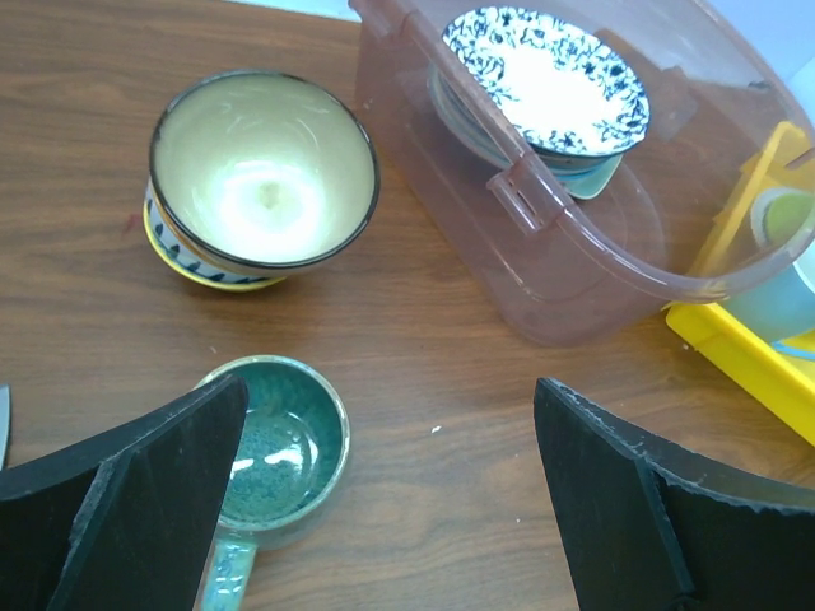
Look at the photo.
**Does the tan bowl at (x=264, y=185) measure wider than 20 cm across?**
nope

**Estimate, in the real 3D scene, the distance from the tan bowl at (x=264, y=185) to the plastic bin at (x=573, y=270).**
21.5 cm

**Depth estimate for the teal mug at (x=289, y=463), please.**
32.6 cm

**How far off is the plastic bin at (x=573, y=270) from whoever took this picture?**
32.1 cm

